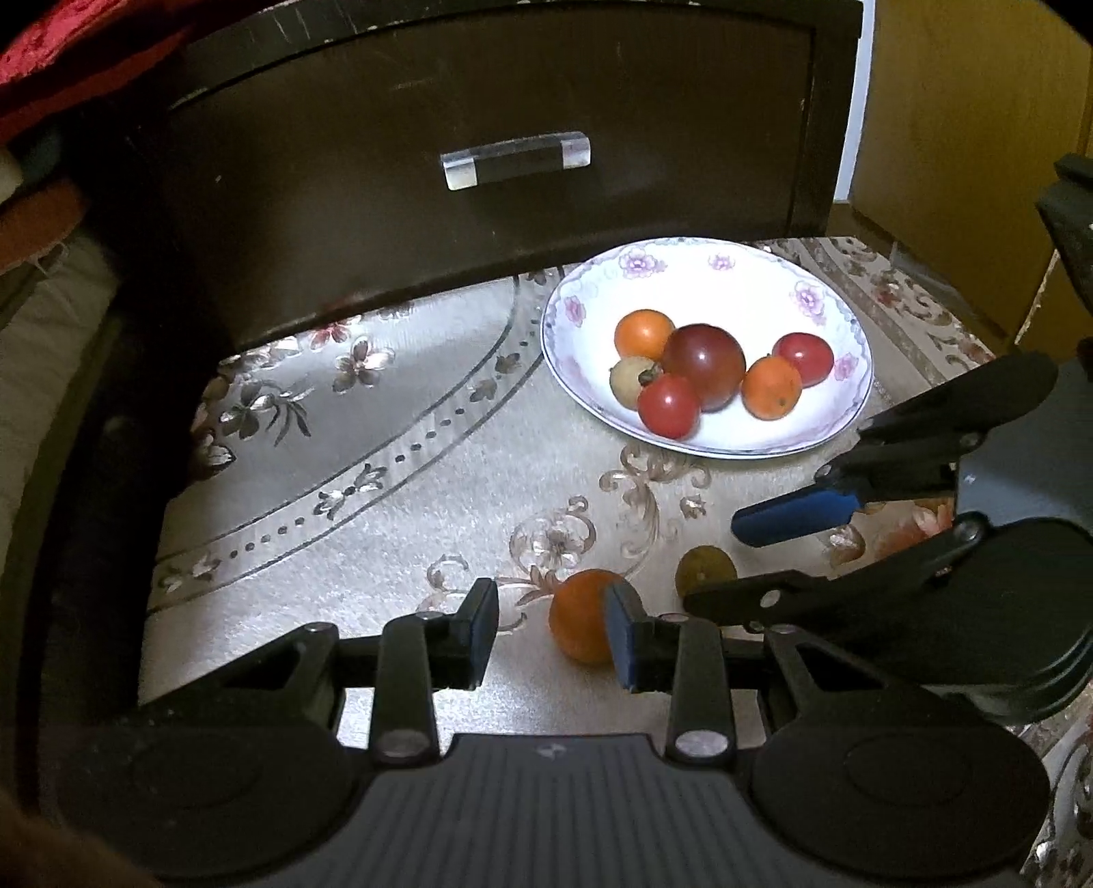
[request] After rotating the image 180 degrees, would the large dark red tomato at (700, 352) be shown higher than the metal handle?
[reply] yes
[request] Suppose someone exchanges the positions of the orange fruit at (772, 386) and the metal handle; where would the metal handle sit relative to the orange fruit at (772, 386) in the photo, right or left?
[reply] right
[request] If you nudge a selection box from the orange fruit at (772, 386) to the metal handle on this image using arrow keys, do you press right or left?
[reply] left
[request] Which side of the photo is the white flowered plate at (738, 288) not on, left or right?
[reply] left
